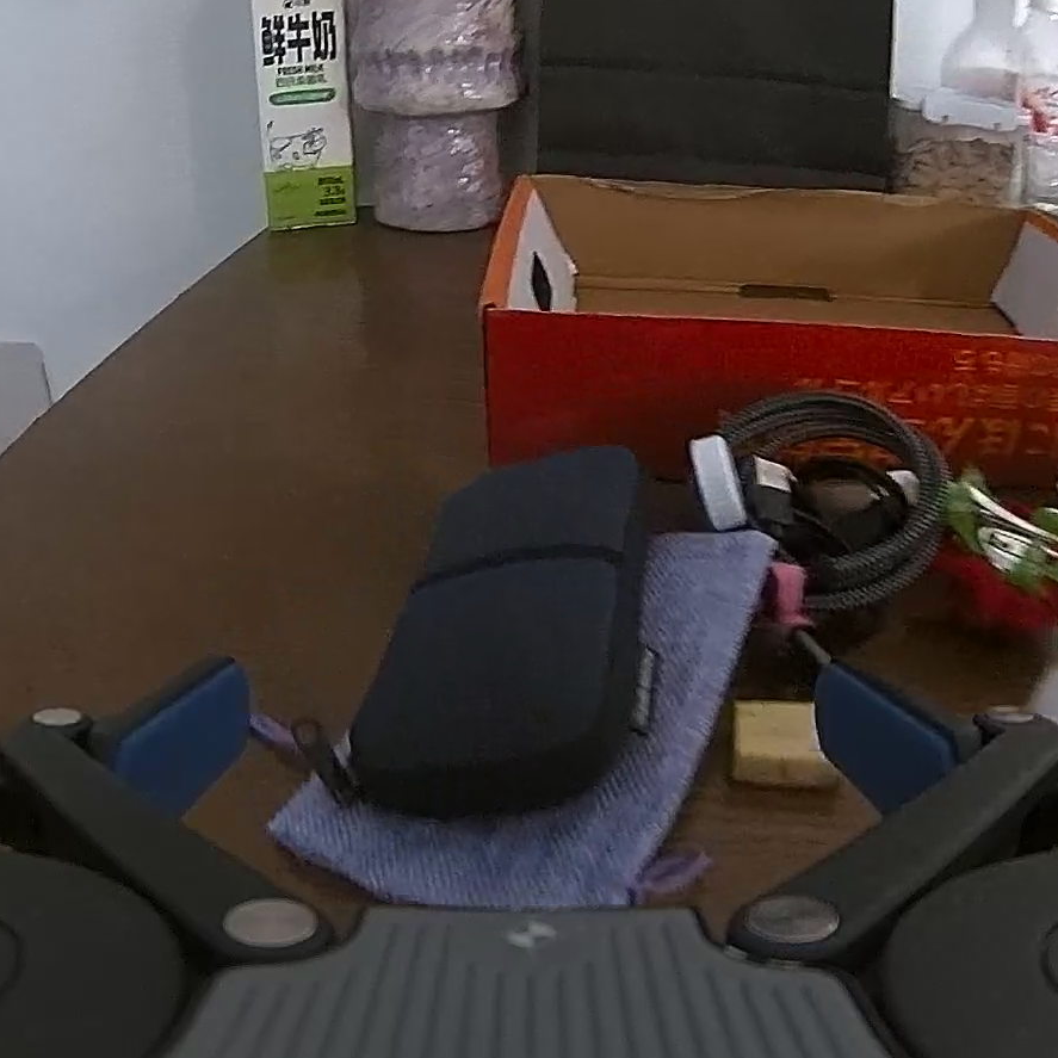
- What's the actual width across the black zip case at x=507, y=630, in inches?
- ~2.6 in
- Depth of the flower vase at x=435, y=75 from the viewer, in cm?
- ~59.6 cm
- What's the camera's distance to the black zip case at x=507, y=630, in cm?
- ~21.9 cm
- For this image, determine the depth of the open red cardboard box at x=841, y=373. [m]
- ~0.314 m
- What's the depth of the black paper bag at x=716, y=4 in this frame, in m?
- ~0.563 m
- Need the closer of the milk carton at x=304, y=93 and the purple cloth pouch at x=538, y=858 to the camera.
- The purple cloth pouch
